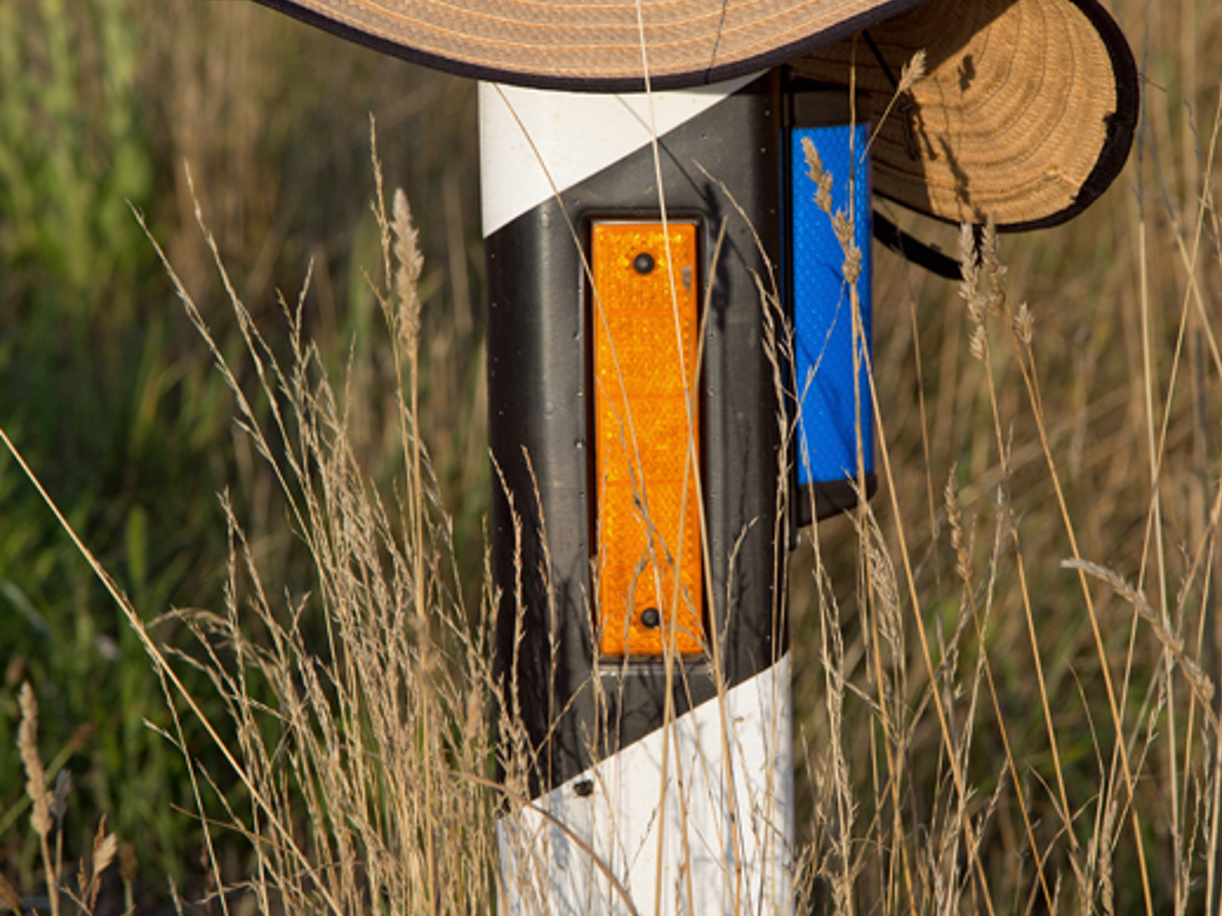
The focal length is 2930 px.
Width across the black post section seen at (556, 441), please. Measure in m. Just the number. 0.12
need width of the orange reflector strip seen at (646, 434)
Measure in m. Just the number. 0.04
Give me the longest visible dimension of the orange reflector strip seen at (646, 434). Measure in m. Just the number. 0.18
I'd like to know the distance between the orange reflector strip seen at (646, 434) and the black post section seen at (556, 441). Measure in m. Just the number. 0.04
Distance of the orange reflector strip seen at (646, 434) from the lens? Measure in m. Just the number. 1.21
